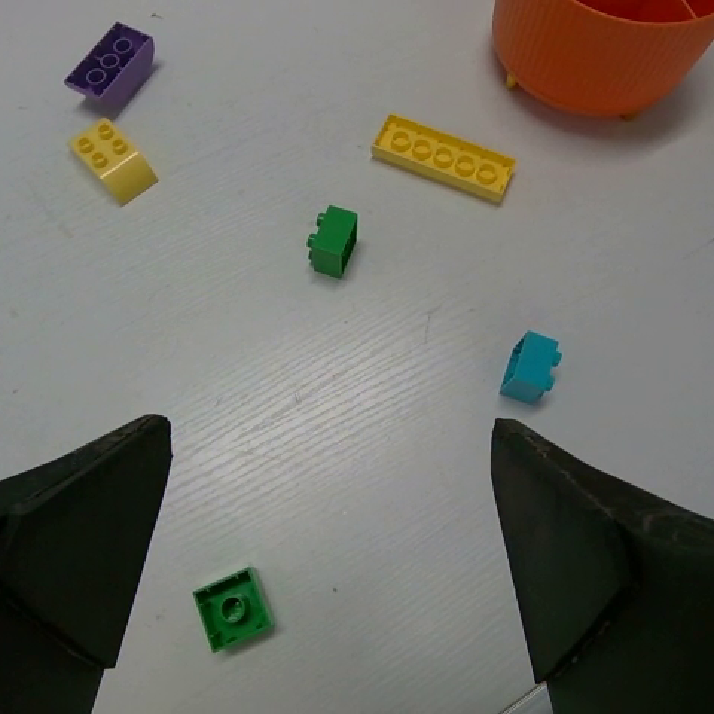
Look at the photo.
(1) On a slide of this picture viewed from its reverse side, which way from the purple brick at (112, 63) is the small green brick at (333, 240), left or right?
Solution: Left.
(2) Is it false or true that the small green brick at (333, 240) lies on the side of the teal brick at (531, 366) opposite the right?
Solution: True.
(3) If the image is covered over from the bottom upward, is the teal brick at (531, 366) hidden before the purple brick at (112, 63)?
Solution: Yes.
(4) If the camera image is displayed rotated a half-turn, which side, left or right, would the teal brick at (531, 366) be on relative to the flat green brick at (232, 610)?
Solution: Left.
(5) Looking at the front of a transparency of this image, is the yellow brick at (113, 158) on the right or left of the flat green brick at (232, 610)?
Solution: Left.
